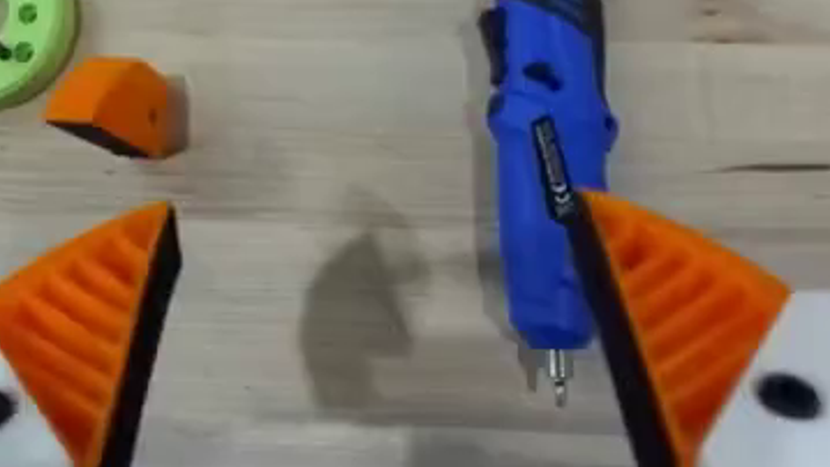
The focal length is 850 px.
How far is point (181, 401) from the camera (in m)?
0.391
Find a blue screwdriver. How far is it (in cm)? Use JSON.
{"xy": [553, 125], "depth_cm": 35.5}
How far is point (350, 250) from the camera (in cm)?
39.6
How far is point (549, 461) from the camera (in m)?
0.375
